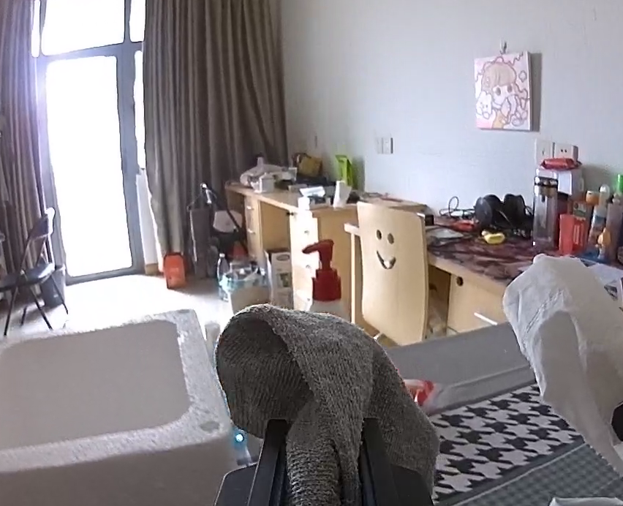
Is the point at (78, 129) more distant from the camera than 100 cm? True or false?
True
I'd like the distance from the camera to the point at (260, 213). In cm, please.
274.0 cm
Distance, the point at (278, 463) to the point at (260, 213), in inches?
105.5 in
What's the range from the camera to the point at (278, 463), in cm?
9.3 cm
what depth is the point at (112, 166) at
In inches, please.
137.6 in
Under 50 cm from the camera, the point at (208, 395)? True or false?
True
